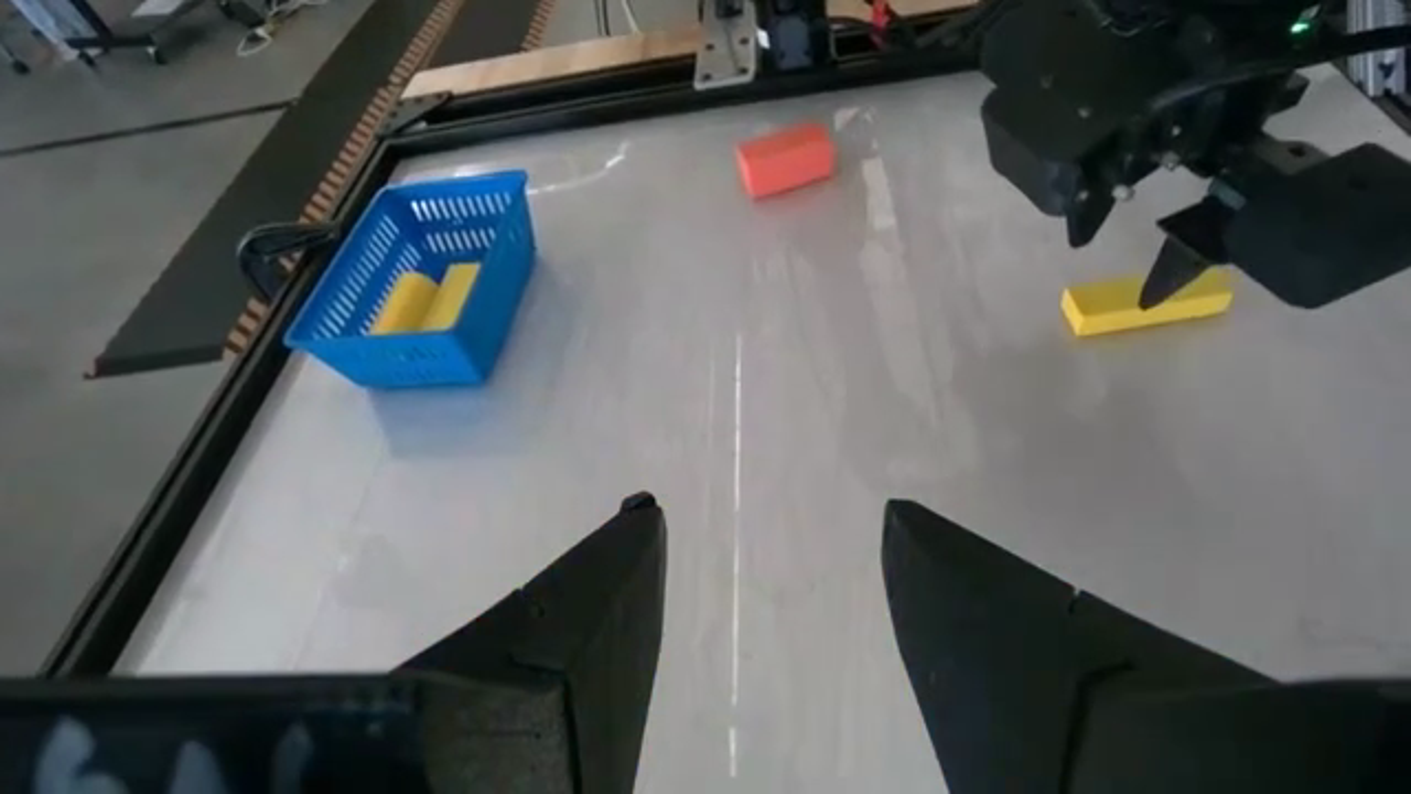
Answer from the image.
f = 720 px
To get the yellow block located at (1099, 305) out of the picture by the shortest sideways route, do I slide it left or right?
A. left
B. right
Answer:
B
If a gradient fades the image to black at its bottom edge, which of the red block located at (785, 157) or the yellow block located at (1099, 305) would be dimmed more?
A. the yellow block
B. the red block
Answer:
A
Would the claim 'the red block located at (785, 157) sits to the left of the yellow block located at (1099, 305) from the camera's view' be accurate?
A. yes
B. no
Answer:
A
